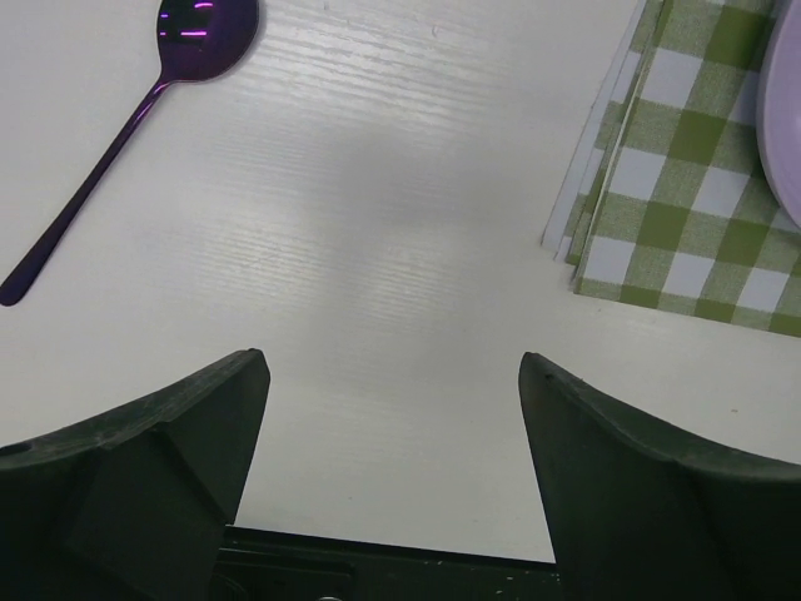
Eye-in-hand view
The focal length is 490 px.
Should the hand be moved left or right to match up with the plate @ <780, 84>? right
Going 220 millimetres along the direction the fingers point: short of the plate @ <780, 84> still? no
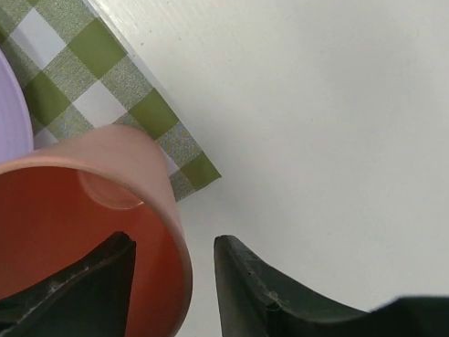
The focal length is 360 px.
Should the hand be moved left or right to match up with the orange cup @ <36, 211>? left
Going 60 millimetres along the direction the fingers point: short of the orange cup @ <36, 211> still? no
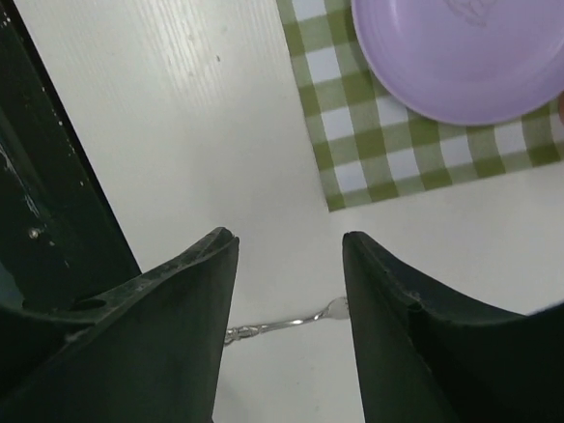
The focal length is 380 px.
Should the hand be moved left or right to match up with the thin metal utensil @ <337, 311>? right
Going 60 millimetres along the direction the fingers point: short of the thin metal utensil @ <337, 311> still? yes
